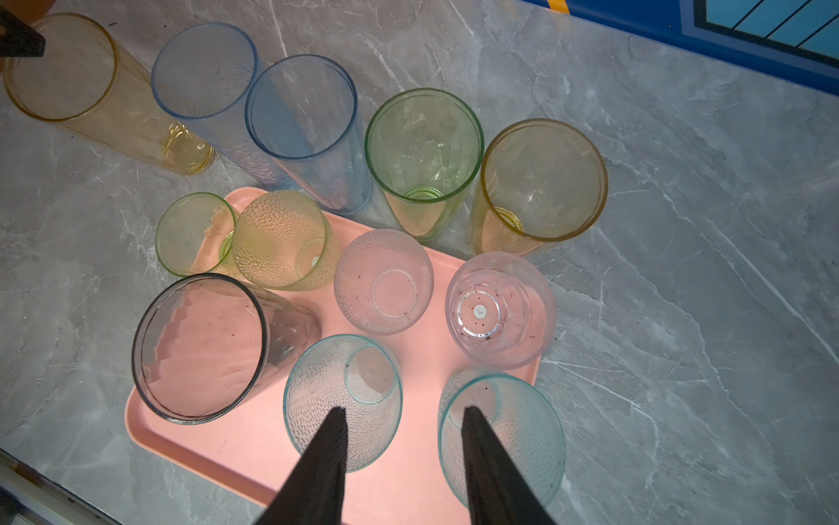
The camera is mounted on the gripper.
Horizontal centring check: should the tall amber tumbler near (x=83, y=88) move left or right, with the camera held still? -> Right.
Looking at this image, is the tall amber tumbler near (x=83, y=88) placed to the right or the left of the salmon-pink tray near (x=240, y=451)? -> Left.
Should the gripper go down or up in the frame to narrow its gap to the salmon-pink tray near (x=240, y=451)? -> Down.
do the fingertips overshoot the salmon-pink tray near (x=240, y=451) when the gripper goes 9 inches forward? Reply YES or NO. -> YES.
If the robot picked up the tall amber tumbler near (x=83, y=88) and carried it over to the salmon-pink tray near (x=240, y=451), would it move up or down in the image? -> Down.
